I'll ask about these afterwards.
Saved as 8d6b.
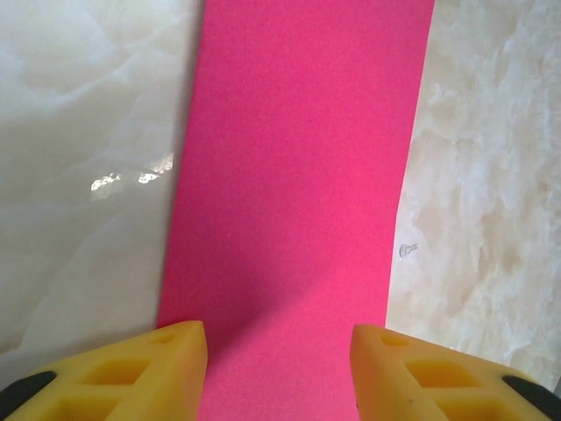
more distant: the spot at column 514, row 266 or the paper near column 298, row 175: spot at column 514, row 266
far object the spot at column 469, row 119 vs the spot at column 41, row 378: spot at column 469, row 119
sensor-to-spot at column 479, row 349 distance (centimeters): 20
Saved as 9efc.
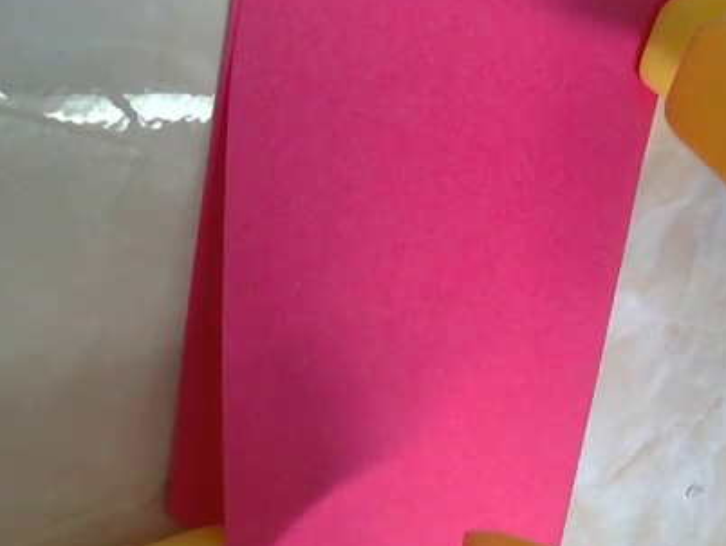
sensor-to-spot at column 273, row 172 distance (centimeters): 9
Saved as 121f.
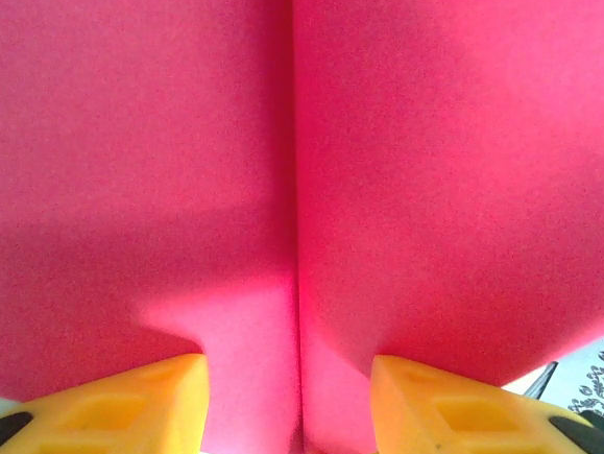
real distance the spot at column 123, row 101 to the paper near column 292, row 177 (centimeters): 4
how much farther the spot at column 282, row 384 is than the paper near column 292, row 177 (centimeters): 2
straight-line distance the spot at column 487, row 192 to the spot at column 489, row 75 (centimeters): 2
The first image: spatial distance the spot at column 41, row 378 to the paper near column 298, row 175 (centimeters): 8
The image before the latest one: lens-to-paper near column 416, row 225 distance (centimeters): 10
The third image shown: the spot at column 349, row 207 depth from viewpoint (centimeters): 9
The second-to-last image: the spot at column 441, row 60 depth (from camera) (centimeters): 10
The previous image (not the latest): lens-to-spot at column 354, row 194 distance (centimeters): 10
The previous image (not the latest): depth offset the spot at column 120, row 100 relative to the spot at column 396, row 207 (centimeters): -3
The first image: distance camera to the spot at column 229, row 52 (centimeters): 9
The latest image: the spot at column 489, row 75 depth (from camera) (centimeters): 7
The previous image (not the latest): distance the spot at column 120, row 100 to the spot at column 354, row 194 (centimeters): 3
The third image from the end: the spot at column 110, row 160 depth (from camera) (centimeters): 8
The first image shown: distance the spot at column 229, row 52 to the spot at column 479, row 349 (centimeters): 21
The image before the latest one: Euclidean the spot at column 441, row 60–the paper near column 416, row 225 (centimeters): 2
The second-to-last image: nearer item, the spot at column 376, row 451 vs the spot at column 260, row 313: spot at column 260, row 313
